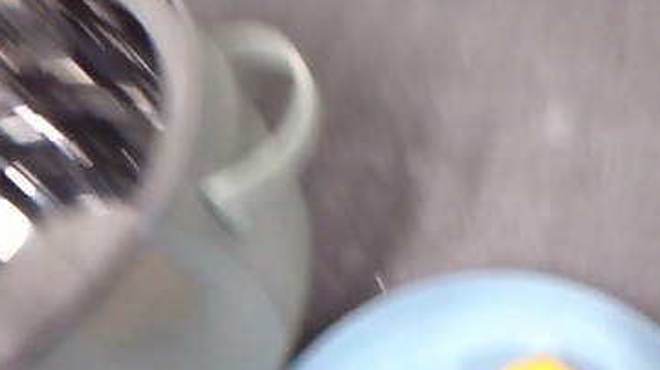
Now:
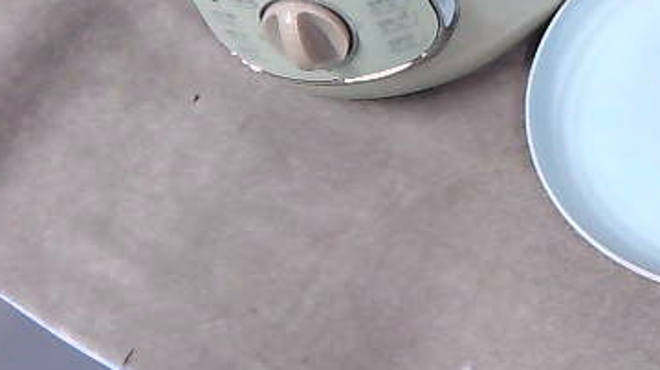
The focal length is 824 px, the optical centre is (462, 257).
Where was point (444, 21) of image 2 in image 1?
out of view
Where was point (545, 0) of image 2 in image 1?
out of view
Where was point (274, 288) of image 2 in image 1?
out of view
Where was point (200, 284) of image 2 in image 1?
out of view
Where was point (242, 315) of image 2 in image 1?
out of view
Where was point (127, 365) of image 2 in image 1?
out of view
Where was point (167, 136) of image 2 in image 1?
out of view
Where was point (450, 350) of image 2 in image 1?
out of view
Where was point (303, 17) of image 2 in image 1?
out of view
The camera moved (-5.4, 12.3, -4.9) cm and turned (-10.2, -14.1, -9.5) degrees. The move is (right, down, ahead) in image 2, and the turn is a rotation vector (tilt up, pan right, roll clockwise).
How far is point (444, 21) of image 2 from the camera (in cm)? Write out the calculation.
Same point in image 1: out of view, so can't triangulate
Estimated depth ≈ 36.4 cm
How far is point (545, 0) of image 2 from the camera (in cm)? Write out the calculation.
Same point in image 1: out of view, so can't triangulate
Estimated depth ≈ 39.4 cm
